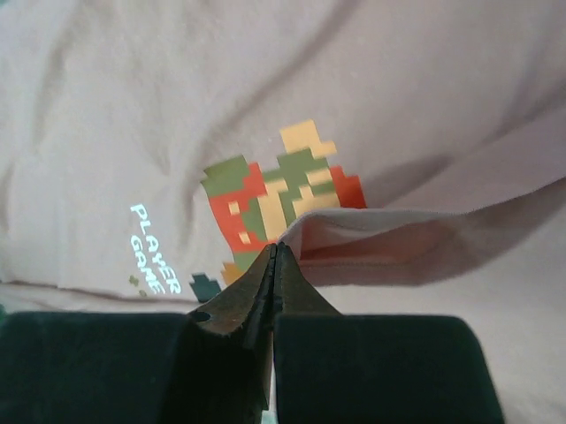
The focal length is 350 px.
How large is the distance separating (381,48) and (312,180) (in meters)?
0.074

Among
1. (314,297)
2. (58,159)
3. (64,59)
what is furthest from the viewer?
(58,159)

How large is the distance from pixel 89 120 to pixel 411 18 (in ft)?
0.723

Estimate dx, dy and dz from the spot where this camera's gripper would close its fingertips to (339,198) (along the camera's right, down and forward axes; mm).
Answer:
(32, -25, 42)

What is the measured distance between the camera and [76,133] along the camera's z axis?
259 millimetres

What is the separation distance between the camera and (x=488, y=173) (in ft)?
0.503

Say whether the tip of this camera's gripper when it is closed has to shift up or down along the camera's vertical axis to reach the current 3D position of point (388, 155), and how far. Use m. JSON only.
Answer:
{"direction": "up", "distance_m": 0.046}

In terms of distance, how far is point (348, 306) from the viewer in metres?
0.210

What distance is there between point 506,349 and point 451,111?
0.420ft

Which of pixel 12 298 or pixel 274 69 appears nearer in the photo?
pixel 274 69

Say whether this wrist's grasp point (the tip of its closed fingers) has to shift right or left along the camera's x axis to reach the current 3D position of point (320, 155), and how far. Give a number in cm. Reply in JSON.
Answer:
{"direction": "right", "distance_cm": 2.2}

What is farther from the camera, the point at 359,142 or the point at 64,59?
the point at 64,59

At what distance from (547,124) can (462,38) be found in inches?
1.95

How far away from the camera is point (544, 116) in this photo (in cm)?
14.0

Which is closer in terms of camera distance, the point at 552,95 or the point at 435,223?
the point at 552,95

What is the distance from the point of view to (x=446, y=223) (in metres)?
0.170

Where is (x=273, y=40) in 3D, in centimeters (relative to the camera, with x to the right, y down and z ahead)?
(-0.8, -8.5, 17.2)

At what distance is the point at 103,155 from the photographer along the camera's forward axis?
256 mm

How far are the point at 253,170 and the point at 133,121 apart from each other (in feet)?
0.302

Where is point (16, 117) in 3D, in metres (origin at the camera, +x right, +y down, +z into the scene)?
(-0.231, -0.078, 0.290)

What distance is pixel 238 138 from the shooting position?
204 mm

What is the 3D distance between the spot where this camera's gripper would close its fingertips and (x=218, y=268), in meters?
0.113

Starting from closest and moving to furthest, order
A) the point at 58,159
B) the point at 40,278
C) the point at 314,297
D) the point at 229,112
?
the point at 314,297 → the point at 229,112 → the point at 58,159 → the point at 40,278

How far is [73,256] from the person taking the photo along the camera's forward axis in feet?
1.074

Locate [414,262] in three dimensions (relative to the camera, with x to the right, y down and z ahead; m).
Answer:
(0.067, 0.029, 0.188)

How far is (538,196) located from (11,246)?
46.9 cm

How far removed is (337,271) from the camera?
206 mm
